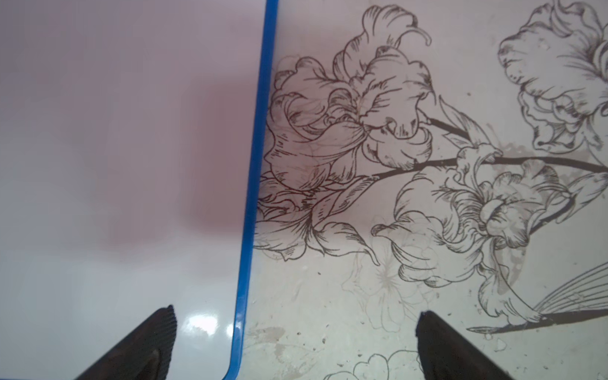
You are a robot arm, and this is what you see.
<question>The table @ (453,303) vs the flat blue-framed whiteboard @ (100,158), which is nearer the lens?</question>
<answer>The flat blue-framed whiteboard</answer>
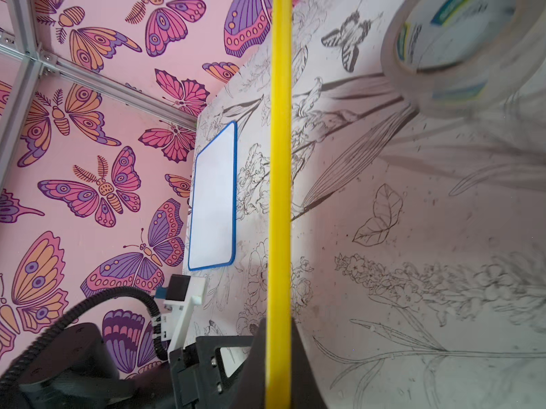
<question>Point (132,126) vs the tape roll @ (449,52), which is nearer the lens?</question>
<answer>The tape roll @ (449,52)</answer>
